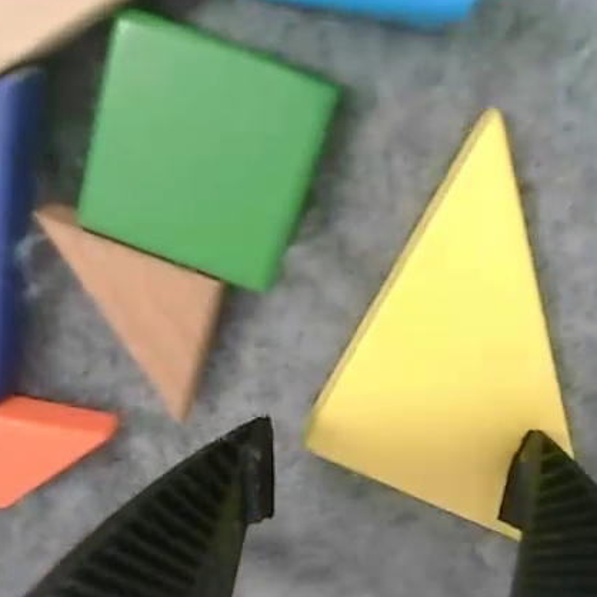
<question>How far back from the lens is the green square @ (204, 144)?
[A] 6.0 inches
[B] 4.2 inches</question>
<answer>[B]</answer>
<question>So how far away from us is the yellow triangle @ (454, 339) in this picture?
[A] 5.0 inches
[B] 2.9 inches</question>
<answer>[A]</answer>
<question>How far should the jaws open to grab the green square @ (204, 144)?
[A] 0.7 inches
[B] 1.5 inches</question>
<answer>[B]</answer>
